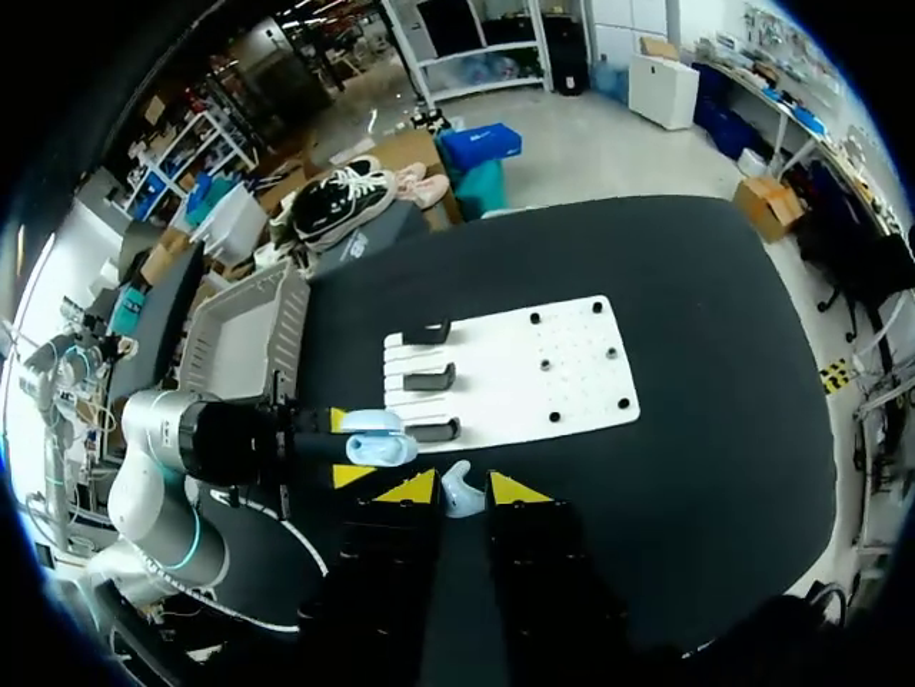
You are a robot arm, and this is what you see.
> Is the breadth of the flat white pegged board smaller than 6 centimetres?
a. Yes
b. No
b.
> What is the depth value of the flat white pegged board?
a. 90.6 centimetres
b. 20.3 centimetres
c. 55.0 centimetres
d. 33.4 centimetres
d.
